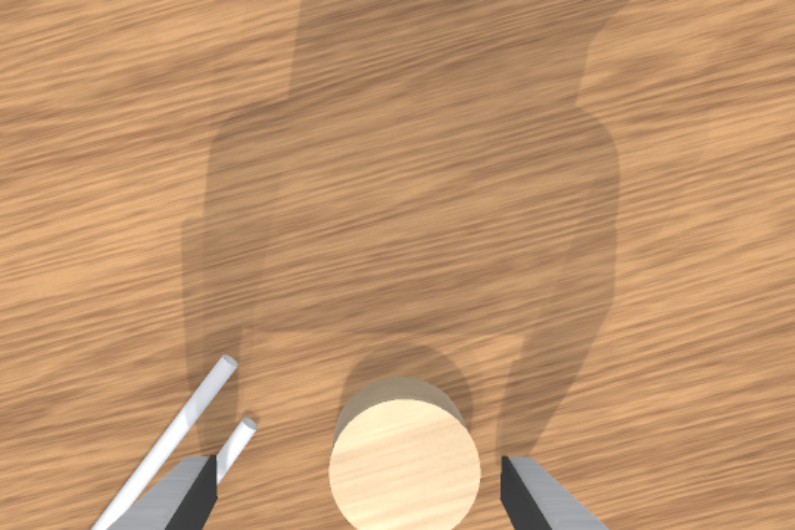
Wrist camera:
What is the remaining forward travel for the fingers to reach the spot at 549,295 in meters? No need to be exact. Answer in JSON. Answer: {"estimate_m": 0.01}
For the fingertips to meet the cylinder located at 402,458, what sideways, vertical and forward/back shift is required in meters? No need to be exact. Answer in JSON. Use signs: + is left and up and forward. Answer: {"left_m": -0.01, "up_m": 0.01, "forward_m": -0.01}
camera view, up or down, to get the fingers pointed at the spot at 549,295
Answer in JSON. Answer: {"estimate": "up"}
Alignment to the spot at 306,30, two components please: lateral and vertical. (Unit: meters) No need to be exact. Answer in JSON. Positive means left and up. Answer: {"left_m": 0.01, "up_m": 0.13}
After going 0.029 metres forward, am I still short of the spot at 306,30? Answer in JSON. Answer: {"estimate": false}
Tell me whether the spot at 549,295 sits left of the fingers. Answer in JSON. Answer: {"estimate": false}
